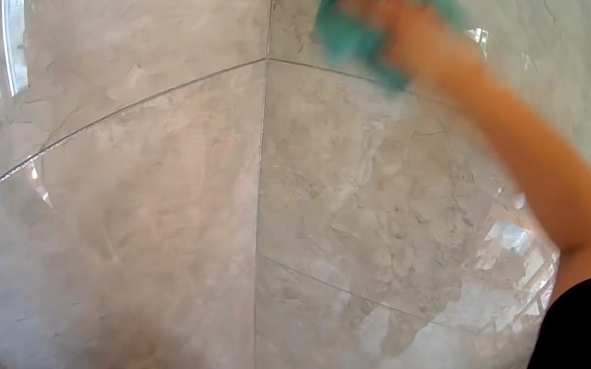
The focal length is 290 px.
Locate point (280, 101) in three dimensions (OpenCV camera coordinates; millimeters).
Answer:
(-22, -120, 409)

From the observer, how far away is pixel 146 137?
9.27 inches

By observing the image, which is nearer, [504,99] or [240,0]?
[504,99]

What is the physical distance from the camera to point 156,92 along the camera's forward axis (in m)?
0.227

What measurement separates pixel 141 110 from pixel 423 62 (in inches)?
11.04

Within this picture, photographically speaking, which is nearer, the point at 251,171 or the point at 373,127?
the point at 373,127

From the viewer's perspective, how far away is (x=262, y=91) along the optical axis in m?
0.403

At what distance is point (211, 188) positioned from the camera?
0.366 m

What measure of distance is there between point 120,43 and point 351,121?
294mm

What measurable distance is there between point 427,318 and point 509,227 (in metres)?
0.263

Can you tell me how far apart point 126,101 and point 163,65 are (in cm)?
4.9

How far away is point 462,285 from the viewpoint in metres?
0.424

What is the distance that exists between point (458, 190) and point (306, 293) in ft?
1.281

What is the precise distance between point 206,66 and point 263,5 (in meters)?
0.129

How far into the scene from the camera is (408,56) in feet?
0.915

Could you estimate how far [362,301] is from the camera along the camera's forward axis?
1.787 ft

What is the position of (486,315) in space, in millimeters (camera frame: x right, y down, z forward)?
(361, 245, 425)

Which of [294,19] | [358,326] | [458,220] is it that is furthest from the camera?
[358,326]

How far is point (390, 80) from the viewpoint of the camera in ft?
1.069

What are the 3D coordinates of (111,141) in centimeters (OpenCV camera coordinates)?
(-14.6, -3.5, 19.8)

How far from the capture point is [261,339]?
83.9 cm

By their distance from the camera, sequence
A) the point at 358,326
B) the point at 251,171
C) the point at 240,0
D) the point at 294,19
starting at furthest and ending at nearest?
the point at 358,326 → the point at 251,171 → the point at 294,19 → the point at 240,0

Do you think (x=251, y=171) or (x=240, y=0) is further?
(x=251, y=171)
